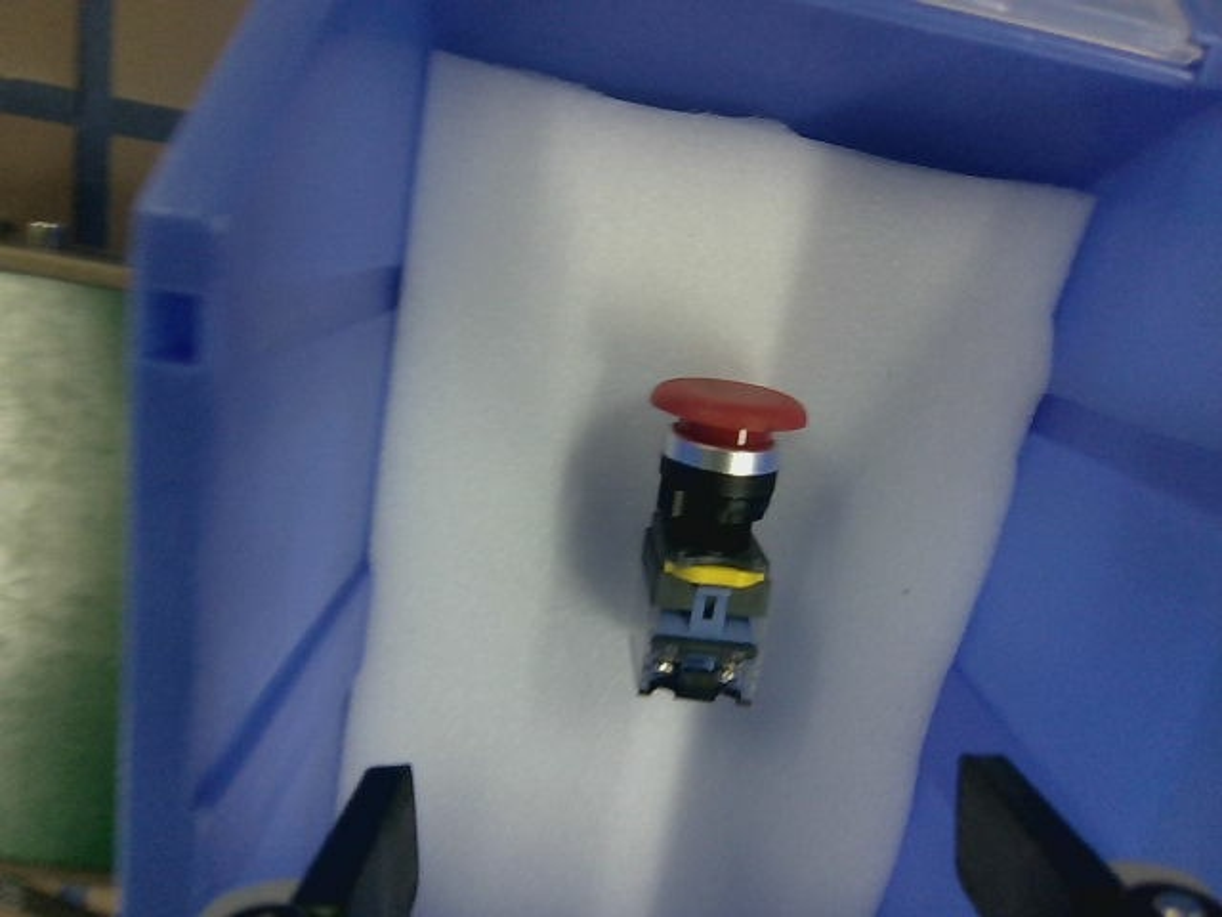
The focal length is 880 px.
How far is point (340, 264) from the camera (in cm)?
18.7
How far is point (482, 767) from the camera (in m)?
0.282
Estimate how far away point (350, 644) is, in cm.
25.3
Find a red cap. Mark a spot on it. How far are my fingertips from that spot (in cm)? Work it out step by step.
Where the fingertips would meet: pixel (682, 784), depth ≈ 16.0 cm
Red cap: pixel (732, 415), depth ≈ 21.5 cm
Ahead = object depth - fingertip depth = 21.5 - 16.0 = 5.5 cm
Right of the fingertips ≈ 1.6 cm
Down from the fingertips ≈ -6.9 cm
Distance = sqrt(ahead^2 + right^2 + down^2) = sqrt(5.5^2 + 1.6^2 + (-6.9)^2) = 9.0 cm
